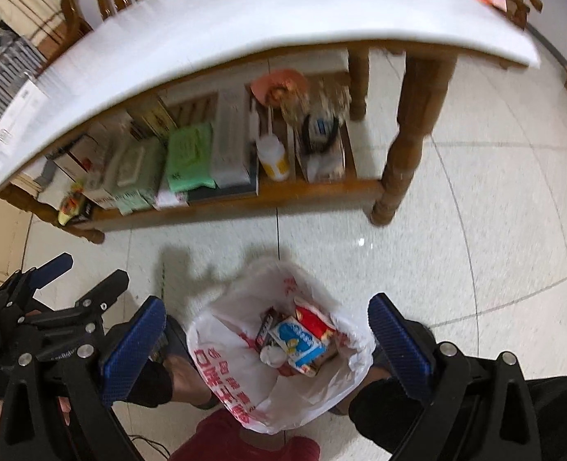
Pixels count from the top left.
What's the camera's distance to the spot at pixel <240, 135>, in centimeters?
roughly 46 cm
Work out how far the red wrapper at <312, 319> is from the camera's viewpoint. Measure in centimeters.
roughly 48 cm
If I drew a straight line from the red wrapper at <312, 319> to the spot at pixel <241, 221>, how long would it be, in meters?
roughly 0.32 m
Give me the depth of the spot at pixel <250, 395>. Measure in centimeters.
roughly 37 cm
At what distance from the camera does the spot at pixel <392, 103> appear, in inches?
roughly 28 in
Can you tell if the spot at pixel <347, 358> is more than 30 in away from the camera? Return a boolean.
false
